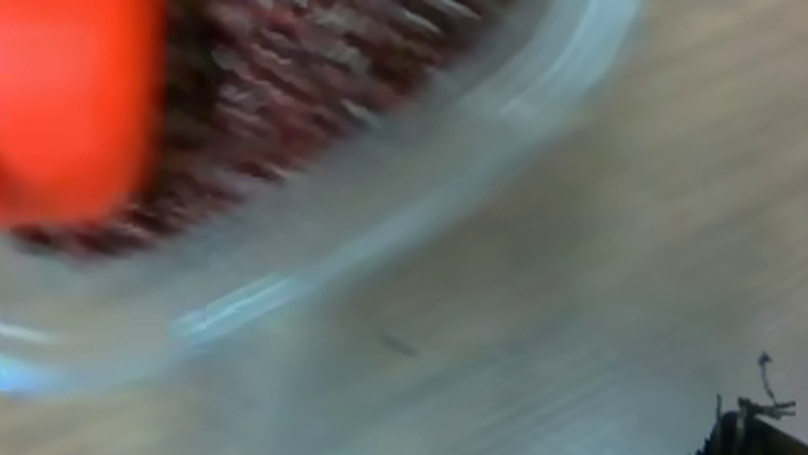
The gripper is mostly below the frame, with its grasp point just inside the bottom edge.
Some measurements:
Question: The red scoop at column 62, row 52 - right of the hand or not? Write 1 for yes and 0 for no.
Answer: 0

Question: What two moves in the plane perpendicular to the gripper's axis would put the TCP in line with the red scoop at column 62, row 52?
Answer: 5 centimeters to the left / 3 centimeters up

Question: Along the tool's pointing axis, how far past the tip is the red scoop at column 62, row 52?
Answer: about 7 centimeters

